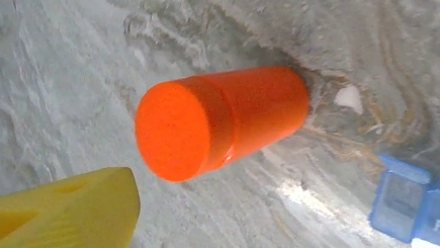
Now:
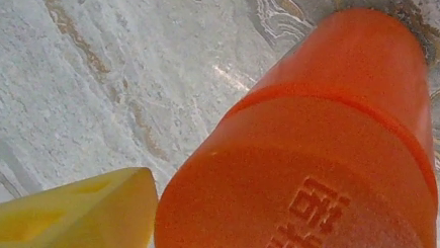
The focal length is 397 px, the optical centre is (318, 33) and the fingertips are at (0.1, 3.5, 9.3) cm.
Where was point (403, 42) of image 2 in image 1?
[285, 76]
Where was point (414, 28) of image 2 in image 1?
[297, 71]
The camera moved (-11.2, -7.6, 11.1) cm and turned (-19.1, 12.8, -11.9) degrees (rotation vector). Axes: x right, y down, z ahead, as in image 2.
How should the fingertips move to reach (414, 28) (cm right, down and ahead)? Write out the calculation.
In image 1: (297, 71)
Lens distortion: small
With the camera's turn undone = (297, 71) rotated by (19.1, -12.8, 11.9) degrees = (210, -79)
Parallax in x = 210 - 414 = -204 px
Pixels from centre = 210 - 318 = -108 px
Depth = (focal length · move right - pixels from centre · move ahead) / parallax = (397 · (-11.2) - (-108) · 11.1) / (-204) = (-4446.4 - (-1198.8)) / (-204) = -3247.6 / (-204) = 15.9 cm
Right of the camera = (x - centre x) · depth / focal length = (414 - 318) · 15.9 / 397 = 3.8 cm
Down from the camera = (y - centre y) · depth / focal length = (28 - 33) · 15.9 / 397 = -0.2 cm
From the fingertips = (right, down, depth) - fingertips = (3.8, -0.2, 15.9) - (0.1, 3.5, 9.3) = (3.7, -3.7, 6.6) cm
Is that point where the fingertips would close? no
